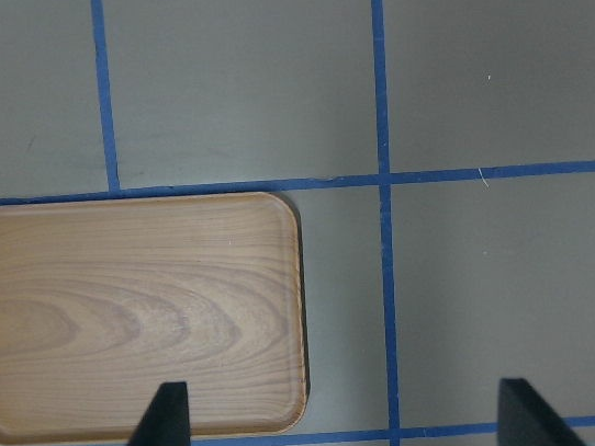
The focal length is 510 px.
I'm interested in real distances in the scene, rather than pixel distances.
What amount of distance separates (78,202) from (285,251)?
0.628ft

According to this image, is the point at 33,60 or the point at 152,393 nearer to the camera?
the point at 33,60

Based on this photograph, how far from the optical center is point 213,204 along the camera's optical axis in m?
0.46

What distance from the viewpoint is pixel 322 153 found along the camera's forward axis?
1.494ft

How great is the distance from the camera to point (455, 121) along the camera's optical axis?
0.45 m

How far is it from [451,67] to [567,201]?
161 mm

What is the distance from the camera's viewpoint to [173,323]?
0.47 metres

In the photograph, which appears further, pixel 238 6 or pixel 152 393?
pixel 152 393

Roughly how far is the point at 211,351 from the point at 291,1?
323 millimetres

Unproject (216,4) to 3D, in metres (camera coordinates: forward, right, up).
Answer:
(0.440, -0.070, 0.191)

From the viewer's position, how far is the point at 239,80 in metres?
0.45

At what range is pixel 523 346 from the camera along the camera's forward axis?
0.48 metres

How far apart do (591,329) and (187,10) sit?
468 millimetres

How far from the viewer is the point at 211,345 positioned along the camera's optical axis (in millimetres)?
474

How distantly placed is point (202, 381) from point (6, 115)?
299mm

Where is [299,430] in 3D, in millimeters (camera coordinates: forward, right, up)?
(486, 2, -196)

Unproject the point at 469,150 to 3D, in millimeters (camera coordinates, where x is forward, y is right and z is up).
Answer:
(455, 154, 65)

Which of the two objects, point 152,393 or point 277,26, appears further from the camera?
point 152,393

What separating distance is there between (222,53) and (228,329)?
24.9cm

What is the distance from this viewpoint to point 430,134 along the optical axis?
45.3 cm

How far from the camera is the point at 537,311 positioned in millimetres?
472
